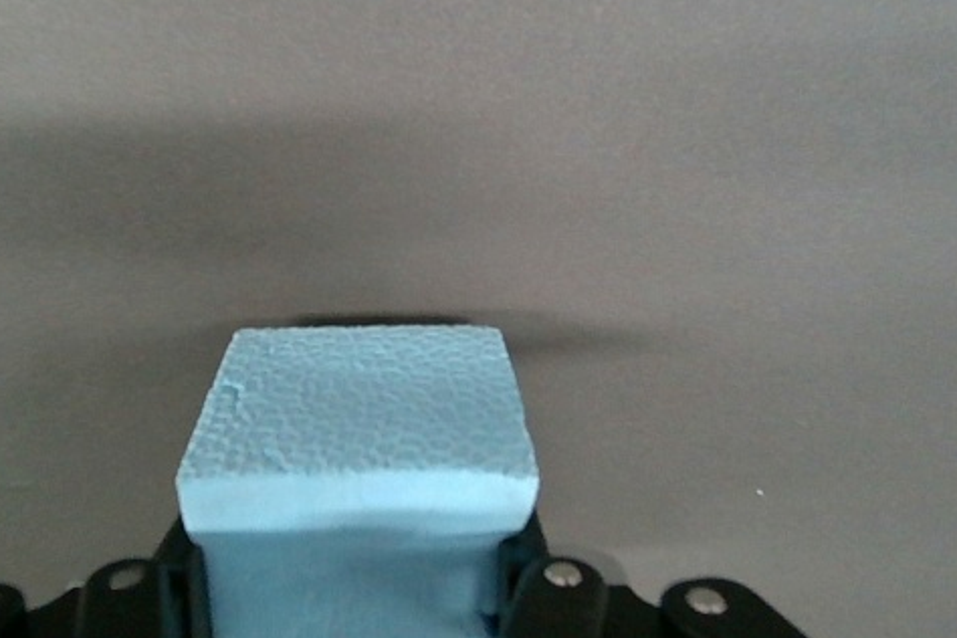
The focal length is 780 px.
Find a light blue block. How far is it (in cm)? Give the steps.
Position in the image: (360, 471)
Edge pixels: (188, 525), (521, 525)
Size in pixels = 521 - 188 = 333 px
True size: about 5.5 cm
Depth = focal length * true size / size in pixels = 780 * 5.5 / 333 = 12.9 cm
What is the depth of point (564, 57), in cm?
16.8
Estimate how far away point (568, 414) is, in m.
0.195
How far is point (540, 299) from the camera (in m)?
0.185
